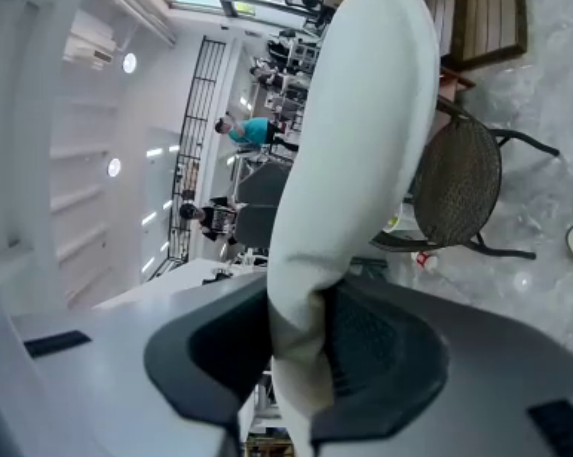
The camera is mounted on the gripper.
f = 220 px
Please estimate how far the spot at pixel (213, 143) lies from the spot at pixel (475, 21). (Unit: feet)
22.8 feet.
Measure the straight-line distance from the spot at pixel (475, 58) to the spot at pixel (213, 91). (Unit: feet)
22.9 feet.
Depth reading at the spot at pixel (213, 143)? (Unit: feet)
21.3 feet.
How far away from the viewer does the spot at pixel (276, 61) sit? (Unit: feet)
16.5 feet.
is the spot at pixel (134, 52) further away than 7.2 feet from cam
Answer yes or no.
Yes.
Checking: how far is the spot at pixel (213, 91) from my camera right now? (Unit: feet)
19.3 feet.
